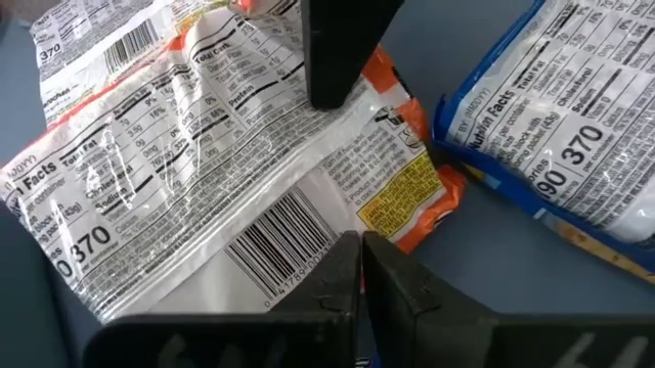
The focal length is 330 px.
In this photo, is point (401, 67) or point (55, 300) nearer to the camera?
point (401, 67)

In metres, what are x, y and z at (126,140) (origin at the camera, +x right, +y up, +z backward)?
(-0.073, 0.017, -0.118)

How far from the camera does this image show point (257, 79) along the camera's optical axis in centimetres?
12.0

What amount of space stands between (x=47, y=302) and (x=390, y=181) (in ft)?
0.612

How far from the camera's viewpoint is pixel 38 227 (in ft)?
0.365

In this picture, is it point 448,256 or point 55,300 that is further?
point 55,300

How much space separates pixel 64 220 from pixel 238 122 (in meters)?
0.067

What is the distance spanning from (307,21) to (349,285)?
7.7cm

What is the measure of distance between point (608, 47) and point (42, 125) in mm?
309

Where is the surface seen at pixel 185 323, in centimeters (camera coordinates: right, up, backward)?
(-1.5, -1.4, -3.5)

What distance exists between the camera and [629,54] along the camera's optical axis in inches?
3.85

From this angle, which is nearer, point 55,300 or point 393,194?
point 393,194

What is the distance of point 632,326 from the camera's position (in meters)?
0.035

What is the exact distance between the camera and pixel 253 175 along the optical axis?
10.9 cm

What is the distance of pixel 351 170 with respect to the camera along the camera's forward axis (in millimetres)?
112

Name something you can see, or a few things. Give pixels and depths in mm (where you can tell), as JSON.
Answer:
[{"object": "orange-red Maruchan noodle packet", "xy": [206, 174], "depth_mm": 111}, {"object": "barcode", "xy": [318, 257]}, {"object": "blue-and-white packet", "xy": [553, 134], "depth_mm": 99}]

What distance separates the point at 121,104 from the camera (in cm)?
12.4

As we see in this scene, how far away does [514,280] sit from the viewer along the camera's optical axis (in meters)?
0.118
